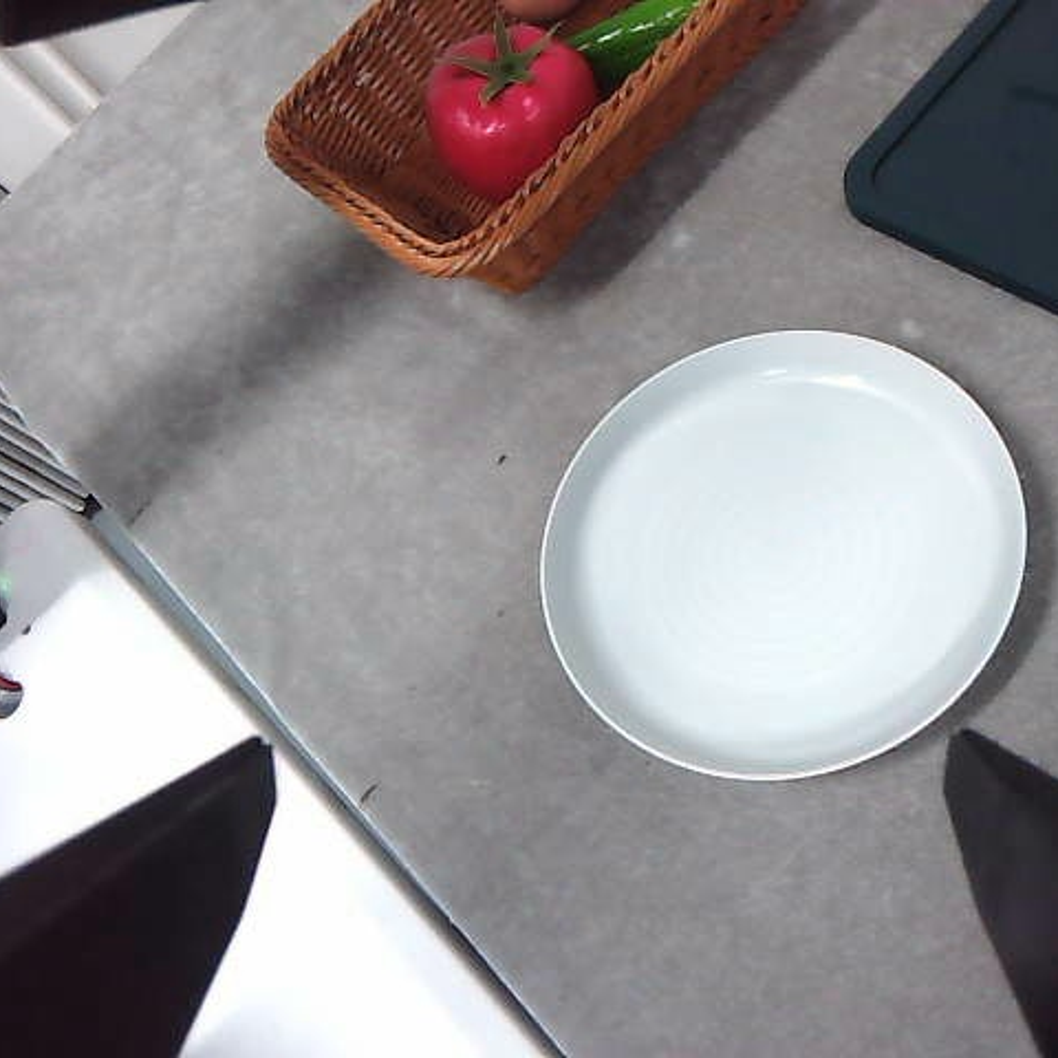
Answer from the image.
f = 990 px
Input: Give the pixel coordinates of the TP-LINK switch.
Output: I can't see the TP-LINK switch here.
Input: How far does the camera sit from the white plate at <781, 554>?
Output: Approximately 15.4 in.
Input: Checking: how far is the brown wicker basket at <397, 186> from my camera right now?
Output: I'd estimate 22.0 in.
